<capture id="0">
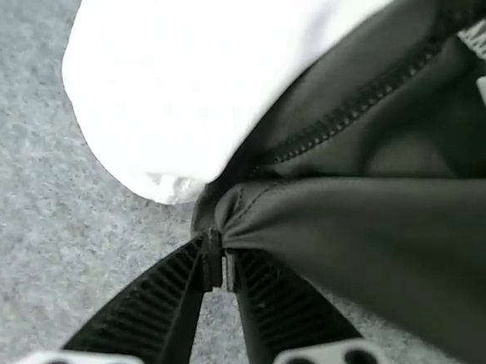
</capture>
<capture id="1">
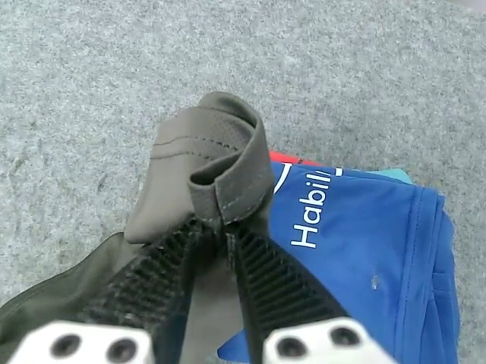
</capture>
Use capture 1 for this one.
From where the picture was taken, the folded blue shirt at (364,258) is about 10.4 inches away.
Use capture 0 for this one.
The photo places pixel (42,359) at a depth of 2.9 inches.
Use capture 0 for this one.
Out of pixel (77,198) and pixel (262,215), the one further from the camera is pixel (77,198).
